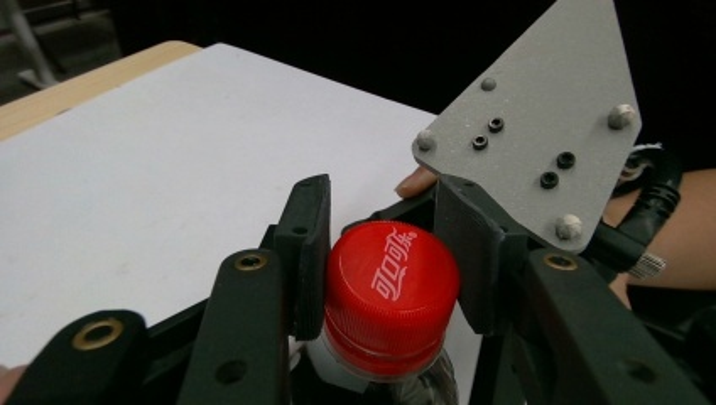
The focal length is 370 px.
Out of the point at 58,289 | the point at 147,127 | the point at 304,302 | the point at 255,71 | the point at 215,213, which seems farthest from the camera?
the point at 255,71

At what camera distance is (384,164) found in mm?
432

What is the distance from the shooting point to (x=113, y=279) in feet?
0.927

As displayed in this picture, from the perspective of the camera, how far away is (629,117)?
0.092 m

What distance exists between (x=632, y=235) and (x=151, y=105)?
49.6 cm

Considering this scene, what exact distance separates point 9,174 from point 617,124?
464 mm

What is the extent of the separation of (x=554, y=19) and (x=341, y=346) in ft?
0.372

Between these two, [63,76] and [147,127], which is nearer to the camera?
[147,127]

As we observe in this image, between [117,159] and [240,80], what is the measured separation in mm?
210

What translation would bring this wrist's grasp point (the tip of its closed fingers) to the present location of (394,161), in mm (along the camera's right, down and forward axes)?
(33, -52, 328)

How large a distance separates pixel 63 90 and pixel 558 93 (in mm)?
586

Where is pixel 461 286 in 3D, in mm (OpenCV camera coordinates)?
(26, 21, 91)

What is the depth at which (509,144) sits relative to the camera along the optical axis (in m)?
0.103

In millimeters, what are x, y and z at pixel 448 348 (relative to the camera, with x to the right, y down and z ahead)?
(70, 113, 283)

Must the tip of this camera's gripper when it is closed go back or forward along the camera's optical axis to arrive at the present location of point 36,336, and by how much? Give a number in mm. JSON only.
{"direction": "forward", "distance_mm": 135}

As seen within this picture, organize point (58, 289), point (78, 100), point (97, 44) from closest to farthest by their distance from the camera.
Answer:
point (58, 289) → point (78, 100) → point (97, 44)

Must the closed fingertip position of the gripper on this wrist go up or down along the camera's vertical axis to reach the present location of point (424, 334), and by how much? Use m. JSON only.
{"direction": "down", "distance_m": 0.027}

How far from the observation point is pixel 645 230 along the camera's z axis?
0.099 m

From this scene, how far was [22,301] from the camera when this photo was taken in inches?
10.29

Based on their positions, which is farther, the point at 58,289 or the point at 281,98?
the point at 281,98

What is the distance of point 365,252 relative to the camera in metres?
0.090

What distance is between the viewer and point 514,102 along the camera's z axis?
106mm

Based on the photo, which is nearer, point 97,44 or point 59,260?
point 59,260

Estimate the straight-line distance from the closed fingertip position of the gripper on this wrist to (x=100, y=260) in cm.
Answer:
28.6

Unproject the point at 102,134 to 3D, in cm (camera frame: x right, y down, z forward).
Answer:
(-28.0, -7.5, 39.7)

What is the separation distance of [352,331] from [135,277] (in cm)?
26.9

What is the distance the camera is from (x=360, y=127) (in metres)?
0.478
